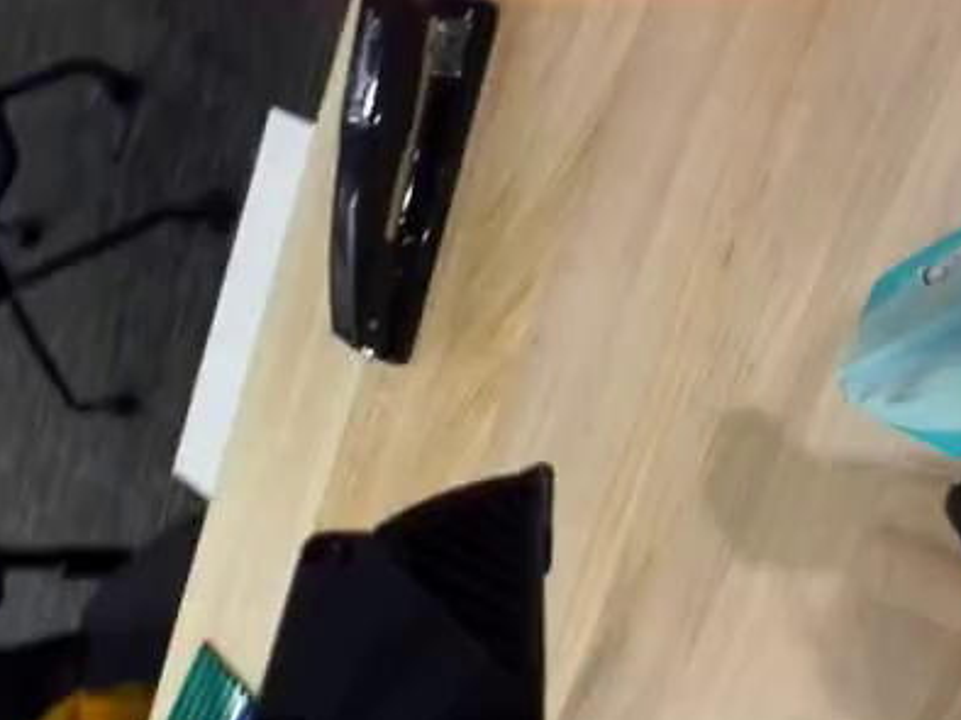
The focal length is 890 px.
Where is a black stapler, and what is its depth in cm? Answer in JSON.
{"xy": [398, 162], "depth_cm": 42.8}
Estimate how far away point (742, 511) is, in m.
0.382
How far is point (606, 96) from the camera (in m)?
0.409
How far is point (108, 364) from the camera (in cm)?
202.7
